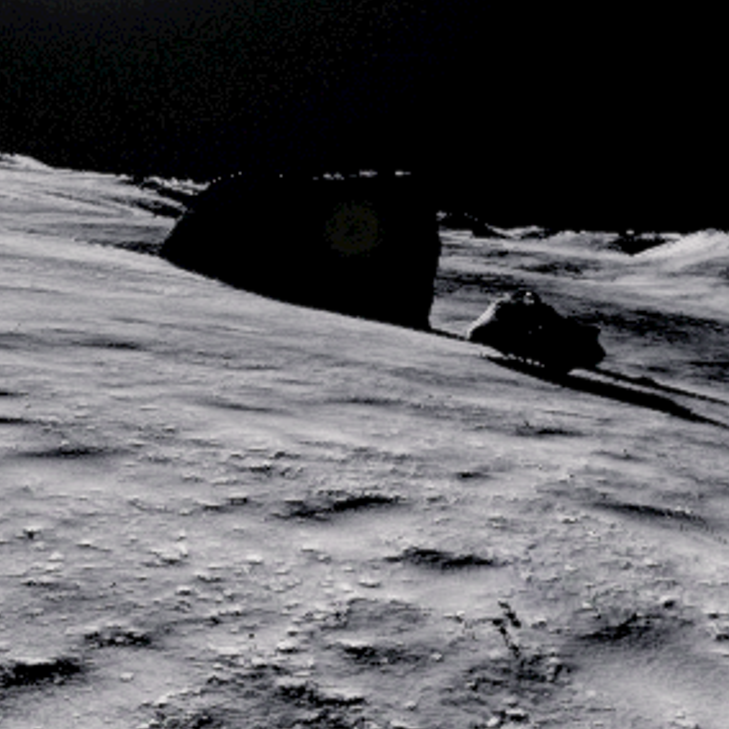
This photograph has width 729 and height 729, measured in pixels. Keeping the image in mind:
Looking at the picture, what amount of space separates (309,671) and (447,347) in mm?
13876

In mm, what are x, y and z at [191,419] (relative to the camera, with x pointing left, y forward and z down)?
(1542, 7633, 520)

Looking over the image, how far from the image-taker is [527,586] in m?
4.54

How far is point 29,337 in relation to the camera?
38.3ft

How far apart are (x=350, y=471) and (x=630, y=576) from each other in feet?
7.85

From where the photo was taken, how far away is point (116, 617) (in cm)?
378

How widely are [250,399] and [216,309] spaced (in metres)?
8.89

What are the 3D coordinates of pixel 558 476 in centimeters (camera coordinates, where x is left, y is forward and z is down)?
(-173, 710, 100)

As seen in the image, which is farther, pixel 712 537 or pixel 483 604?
pixel 712 537

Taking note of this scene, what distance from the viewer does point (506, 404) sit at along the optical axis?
10791 millimetres

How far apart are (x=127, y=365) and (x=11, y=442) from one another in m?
3.95

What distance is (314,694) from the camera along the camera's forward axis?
3.29 metres

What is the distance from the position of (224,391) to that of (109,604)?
5375 millimetres

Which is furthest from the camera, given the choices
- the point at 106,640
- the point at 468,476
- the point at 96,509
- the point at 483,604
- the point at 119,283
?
the point at 119,283

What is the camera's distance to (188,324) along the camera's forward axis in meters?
14.7

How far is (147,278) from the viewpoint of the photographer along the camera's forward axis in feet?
78.5

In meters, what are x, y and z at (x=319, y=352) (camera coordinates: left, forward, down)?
(0.67, 13.38, -0.16)

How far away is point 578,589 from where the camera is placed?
4.58 metres

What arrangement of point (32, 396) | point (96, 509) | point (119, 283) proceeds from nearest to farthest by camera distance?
point (96, 509) → point (32, 396) → point (119, 283)

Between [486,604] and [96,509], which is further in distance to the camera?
[96,509]

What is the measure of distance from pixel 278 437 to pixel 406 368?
231 inches

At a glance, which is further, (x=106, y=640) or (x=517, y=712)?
(x=106, y=640)

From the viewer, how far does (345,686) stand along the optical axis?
3363 mm
